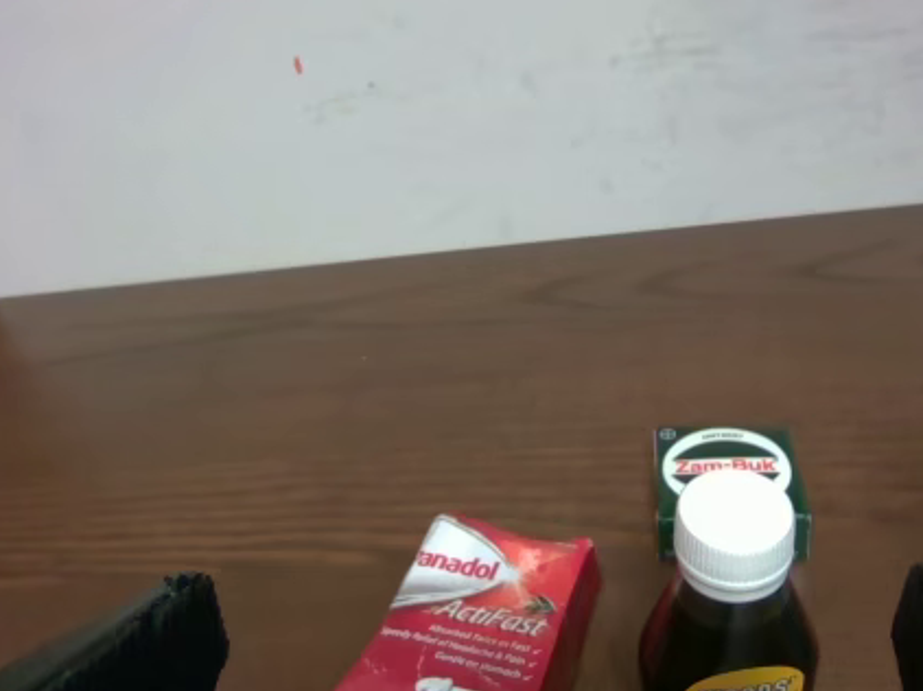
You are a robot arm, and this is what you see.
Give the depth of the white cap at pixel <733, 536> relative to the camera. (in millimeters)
175 millimeters
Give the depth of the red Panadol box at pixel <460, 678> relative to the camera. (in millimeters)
235 millimeters
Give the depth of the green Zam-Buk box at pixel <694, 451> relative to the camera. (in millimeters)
328 millimeters
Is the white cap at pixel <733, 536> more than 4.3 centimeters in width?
no
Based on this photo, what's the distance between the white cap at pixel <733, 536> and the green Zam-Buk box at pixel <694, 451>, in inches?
6.1 inches
